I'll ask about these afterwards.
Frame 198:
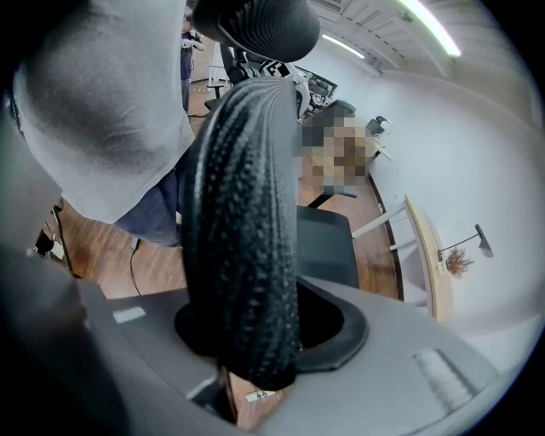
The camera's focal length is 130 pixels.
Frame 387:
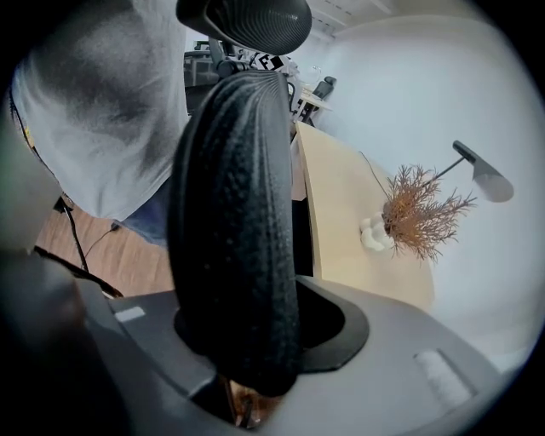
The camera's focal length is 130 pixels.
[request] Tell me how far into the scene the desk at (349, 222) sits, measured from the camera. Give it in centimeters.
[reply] Roughly 35 cm.
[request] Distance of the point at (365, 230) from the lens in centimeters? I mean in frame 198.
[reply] The point at (365, 230) sits about 118 cm away.
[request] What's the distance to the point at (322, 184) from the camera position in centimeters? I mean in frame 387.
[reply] Close to 38 cm.
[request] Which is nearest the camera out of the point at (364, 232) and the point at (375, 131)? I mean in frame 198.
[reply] The point at (364, 232) sits closer.
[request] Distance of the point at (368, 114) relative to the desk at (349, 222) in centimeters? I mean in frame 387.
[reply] Just about 167 cm.
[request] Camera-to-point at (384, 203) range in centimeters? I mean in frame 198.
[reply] The depth is 180 cm.
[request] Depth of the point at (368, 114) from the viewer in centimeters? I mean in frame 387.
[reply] Maybe 107 cm.
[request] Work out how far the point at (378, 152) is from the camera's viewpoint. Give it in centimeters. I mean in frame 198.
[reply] Maybe 153 cm.
